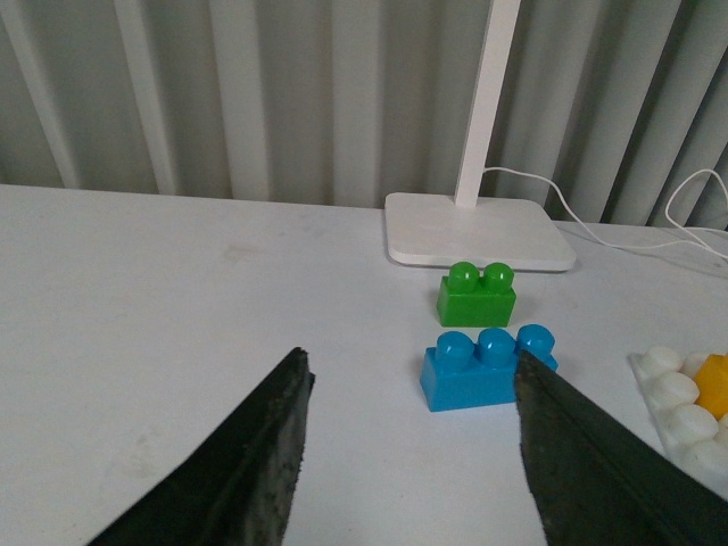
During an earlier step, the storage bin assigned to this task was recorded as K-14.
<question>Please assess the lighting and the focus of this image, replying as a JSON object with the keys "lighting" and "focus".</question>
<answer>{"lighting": "soft and even", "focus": "mostly sharp"}</answer>
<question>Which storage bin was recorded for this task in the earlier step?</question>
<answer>The storage bin recorded for this task was K-14.</answer>
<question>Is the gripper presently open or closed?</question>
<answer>The gripper is open.</answer>
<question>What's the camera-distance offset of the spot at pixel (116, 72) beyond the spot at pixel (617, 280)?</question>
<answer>In this image, the spot at pixel (116, 72) is behind the spot at pixel (617, 280) by roughly 10.4 cm.</answer>
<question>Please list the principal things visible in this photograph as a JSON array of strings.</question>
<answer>["green toy brick", "blue toy brick", "yellow-orange block", "white studded base", "white stand with an upright post", "white cable", "grey curtain", "white table", "black gripper fingers"]</answer>
